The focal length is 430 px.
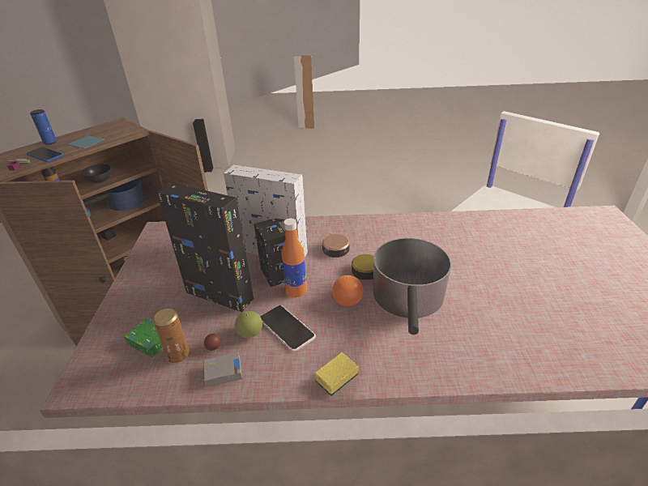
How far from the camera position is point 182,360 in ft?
3.349

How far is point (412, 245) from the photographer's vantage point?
1.214 m

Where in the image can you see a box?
[222, 369]

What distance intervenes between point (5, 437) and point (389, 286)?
2.712 ft

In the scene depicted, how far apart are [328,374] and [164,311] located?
0.396 metres

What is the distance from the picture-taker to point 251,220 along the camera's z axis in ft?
4.198

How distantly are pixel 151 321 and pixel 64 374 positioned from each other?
0.218 m

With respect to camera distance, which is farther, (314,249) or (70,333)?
(70,333)

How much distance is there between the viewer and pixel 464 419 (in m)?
0.398

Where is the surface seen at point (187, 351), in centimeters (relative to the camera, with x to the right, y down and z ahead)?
(-32.6, 25.8, 102.9)

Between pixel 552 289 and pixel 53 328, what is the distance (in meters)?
2.224

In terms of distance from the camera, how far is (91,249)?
1701 millimetres

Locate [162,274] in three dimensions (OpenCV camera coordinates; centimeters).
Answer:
(-48.4, 9.3, 129.1)

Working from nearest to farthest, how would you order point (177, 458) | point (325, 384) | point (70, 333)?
point (177, 458) < point (325, 384) < point (70, 333)

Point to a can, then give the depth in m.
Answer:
(171, 335), 0.966 m

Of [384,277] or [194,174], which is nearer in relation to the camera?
[384,277]

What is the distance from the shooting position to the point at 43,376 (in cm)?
192.1

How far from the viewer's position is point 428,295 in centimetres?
107.1

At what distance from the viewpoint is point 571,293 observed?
3.842 feet
